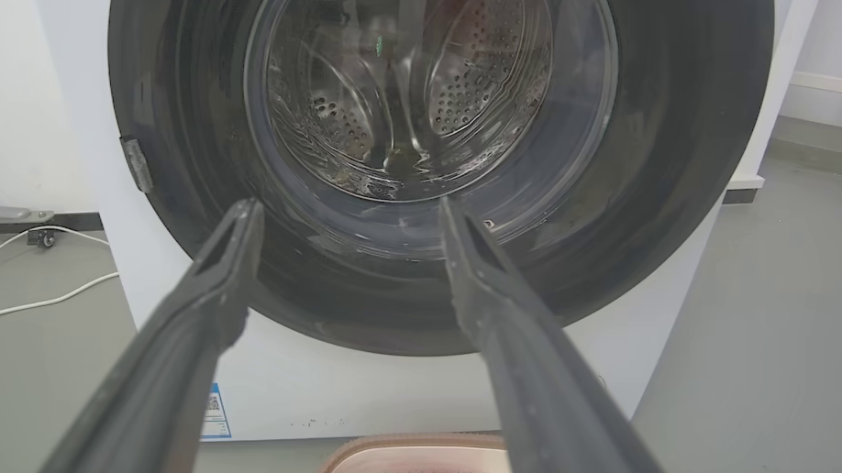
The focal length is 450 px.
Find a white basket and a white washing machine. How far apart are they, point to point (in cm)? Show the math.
White basket: pixel (374, 463), depth ≈ 46.0 cm
White washing machine: pixel (361, 41), depth ≈ 40.1 cm
Gap in the image plane ≈ 41.6 cm
Depth gap = 46.0 - 40.1 = 5.9 cm
Distance = √(gap in the image plane² + depth gap²) = √(41.6² + 5.9²) = 42.0 cm
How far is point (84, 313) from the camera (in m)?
0.866
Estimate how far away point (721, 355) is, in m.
0.721
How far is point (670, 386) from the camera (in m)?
0.676
